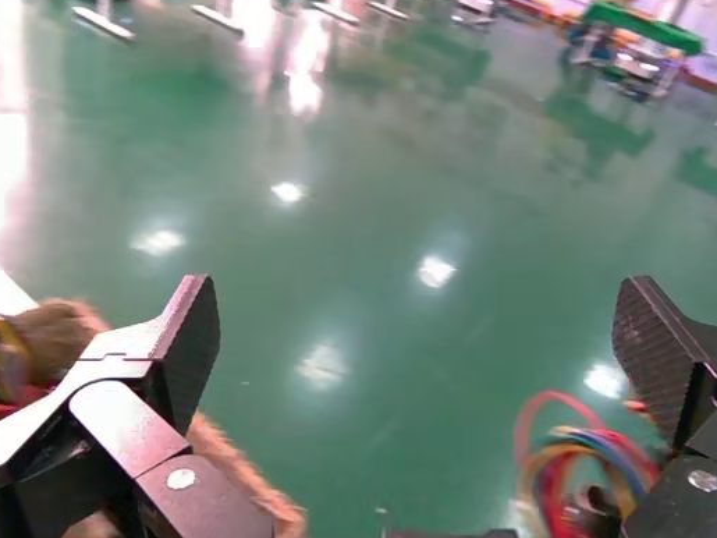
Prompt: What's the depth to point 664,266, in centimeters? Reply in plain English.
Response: Estimated at 261 cm.

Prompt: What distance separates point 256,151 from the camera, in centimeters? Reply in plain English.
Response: Point 256,151 sits about 265 cm away.

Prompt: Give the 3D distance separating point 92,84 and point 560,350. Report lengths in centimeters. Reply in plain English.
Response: Just about 241 cm.

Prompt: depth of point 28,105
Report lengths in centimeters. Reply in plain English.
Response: Its depth is about 257 cm.

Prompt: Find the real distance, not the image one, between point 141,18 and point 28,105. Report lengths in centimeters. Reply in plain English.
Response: About 152 cm apart.

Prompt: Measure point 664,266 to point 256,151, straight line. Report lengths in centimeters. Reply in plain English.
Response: Just about 185 cm.

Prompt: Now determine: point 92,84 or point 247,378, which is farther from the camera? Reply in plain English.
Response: Point 92,84 is more distant.

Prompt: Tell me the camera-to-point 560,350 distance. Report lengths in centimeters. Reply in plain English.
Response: Roughly 195 cm from the viewpoint.

